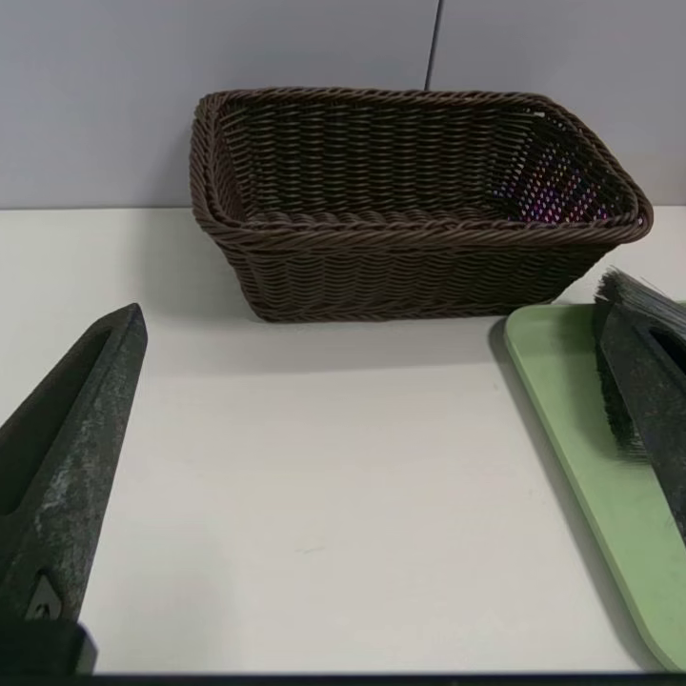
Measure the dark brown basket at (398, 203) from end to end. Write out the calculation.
Actual span: about 29.6 cm
Endpoints: (193, 204), (649, 204)
Span in the image = 649 - 193 = 456 px
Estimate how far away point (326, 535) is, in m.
0.32
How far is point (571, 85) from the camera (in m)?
0.51
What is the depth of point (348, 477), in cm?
35.0
